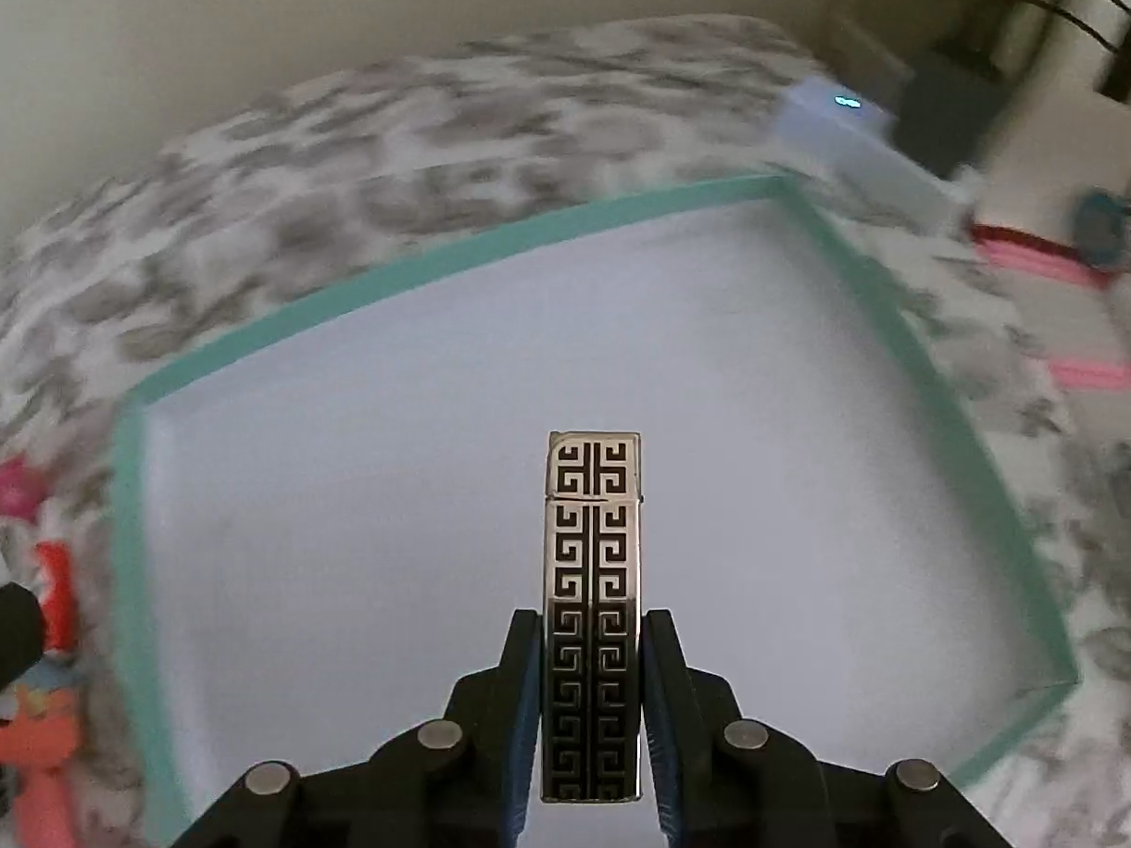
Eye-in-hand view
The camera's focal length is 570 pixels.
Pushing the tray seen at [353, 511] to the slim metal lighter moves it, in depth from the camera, closer
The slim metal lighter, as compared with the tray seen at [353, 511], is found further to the right in the image.
